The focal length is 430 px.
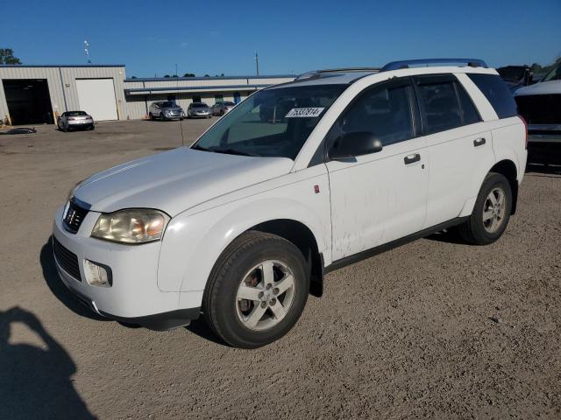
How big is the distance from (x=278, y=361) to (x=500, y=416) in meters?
1.31

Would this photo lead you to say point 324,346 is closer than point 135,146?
Yes

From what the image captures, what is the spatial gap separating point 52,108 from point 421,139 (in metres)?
44.7

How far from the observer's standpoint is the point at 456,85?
422cm

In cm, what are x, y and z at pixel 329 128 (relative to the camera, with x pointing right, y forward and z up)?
(36, 320, 61)

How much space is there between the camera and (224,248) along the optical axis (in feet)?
8.77

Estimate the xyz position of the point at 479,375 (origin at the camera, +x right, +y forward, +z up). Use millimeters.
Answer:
(1197, 2598, -997)

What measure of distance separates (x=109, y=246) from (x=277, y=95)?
218cm

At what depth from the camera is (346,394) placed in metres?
2.51

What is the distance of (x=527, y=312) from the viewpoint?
330 centimetres

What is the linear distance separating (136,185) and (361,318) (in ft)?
6.37

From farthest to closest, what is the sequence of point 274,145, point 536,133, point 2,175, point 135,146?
1. point 135,146
2. point 2,175
3. point 536,133
4. point 274,145

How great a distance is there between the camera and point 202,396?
2.56 m

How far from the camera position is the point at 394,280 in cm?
397

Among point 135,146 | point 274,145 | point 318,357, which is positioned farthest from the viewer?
point 135,146

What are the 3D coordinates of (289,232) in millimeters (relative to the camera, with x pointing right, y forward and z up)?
(68, 3176, -164)

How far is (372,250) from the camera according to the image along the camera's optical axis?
140 inches

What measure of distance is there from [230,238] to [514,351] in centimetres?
199

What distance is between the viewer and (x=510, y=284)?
378cm

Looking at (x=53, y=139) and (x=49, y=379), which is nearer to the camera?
(x=49, y=379)

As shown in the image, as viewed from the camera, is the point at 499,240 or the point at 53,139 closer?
the point at 499,240

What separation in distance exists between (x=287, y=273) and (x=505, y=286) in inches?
80.9

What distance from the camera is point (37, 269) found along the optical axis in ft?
14.8
